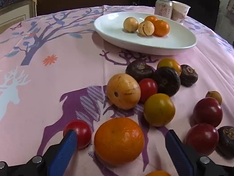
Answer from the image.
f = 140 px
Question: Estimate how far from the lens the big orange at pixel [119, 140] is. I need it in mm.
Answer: 110 millimetres

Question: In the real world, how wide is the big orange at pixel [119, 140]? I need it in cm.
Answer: 4 centimetres

